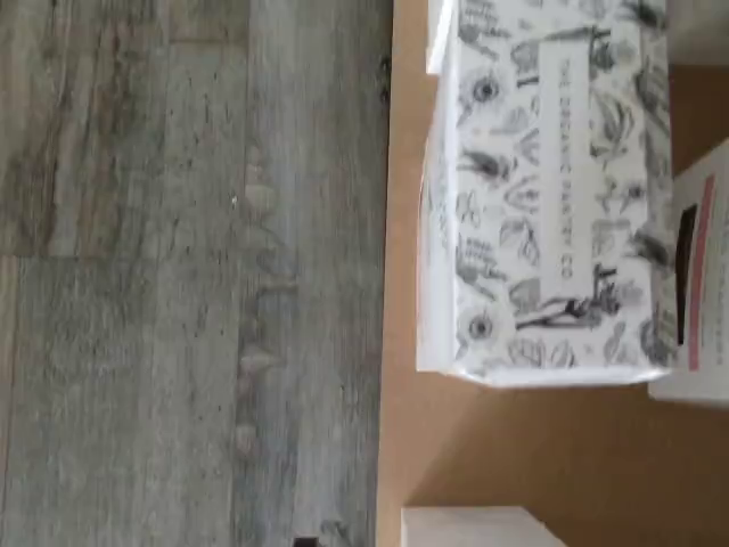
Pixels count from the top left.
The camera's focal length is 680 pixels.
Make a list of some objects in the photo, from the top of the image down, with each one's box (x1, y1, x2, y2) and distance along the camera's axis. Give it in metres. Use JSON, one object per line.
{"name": "white patterned box", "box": [418, 0, 677, 386], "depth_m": 0.197}
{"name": "brown cardboard box", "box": [377, 0, 729, 547], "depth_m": 0.368}
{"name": "white box", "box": [649, 141, 729, 403], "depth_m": 0.309}

